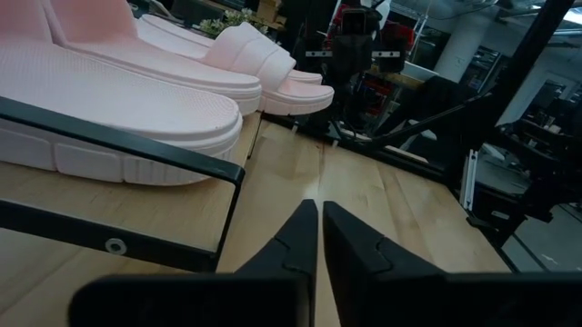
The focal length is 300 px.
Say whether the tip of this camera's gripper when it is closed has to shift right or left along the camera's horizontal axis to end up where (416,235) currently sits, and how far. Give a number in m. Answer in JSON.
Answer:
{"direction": "right", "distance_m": 0.198}

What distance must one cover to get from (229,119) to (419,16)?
5.400 meters

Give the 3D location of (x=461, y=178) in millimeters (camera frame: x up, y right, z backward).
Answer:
(-31, 422, -731)

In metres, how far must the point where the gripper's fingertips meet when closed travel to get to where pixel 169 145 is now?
0.062

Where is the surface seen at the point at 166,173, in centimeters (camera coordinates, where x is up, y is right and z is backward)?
(-0.3, -5.4, -12.7)

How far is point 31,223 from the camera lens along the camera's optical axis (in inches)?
4.22

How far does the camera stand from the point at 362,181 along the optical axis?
0.623 metres

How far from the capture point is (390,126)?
2447mm

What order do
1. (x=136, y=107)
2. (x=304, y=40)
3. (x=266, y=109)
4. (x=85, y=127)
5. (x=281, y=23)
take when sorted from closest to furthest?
(x=85, y=127)
(x=136, y=107)
(x=266, y=109)
(x=304, y=40)
(x=281, y=23)

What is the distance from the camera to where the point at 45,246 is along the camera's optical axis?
0.833 feet

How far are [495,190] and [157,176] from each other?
0.849 meters

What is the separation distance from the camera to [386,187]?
636 millimetres

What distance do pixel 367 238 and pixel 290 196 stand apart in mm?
402

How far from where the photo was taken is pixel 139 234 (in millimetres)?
110

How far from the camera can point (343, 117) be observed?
0.797 m

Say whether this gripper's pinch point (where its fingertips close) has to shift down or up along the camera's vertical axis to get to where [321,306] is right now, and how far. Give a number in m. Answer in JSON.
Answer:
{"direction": "down", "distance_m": 0.128}

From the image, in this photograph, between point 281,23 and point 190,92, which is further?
point 281,23

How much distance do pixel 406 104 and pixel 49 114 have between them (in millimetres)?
2516

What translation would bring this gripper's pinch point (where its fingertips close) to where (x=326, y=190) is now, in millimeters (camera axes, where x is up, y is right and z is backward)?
(-25, 50, -425)

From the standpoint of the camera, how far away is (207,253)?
11.4cm

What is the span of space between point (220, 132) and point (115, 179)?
49mm

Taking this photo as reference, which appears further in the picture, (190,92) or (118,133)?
(190,92)

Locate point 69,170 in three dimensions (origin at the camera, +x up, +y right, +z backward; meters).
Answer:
(-0.002, -0.092, -0.119)

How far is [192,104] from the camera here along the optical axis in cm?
15.7

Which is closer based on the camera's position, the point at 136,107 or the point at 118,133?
the point at 118,133

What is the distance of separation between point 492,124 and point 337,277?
765 millimetres

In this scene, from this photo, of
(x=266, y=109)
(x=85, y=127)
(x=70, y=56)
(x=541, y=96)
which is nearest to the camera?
(x=85, y=127)
